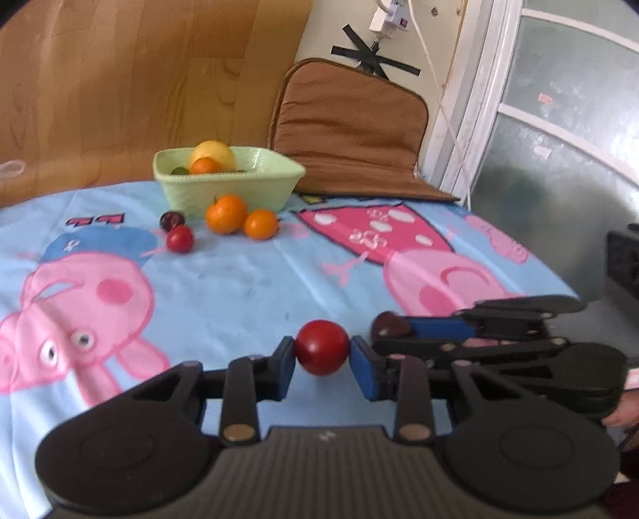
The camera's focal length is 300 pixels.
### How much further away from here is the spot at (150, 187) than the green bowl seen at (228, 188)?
7.0 centimeters

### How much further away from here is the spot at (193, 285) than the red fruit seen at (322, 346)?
6.8 centimeters

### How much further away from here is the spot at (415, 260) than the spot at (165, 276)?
10.0 centimeters

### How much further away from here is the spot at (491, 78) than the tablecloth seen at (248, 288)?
27.4 centimeters

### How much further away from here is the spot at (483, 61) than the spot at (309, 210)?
14.7 centimeters

